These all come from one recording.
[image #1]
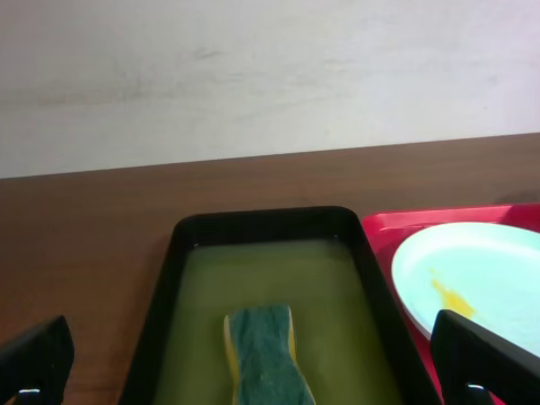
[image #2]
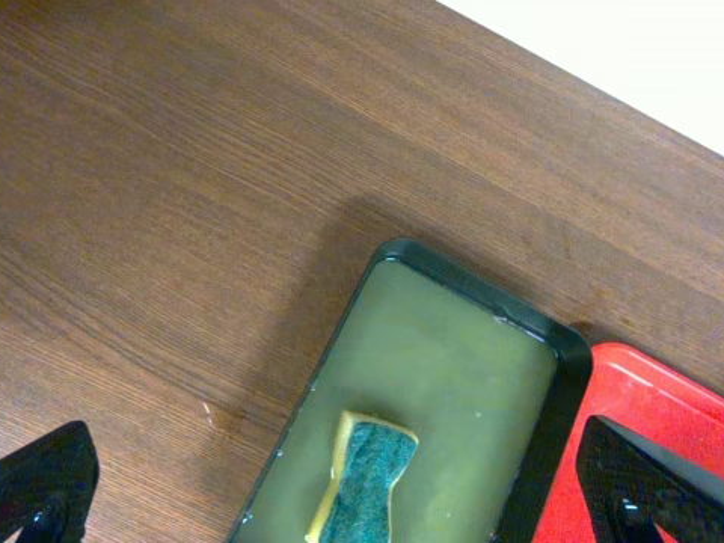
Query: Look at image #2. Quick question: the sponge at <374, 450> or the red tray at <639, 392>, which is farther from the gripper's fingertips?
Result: the red tray
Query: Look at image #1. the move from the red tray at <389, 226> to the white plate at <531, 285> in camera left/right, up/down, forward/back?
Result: 3.7 in to the right; 1.8 in down; 3.5 in back
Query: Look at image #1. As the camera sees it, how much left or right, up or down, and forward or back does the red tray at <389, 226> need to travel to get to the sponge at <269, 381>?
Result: 5.6 in to the left; 3.5 in down; 7.0 in back
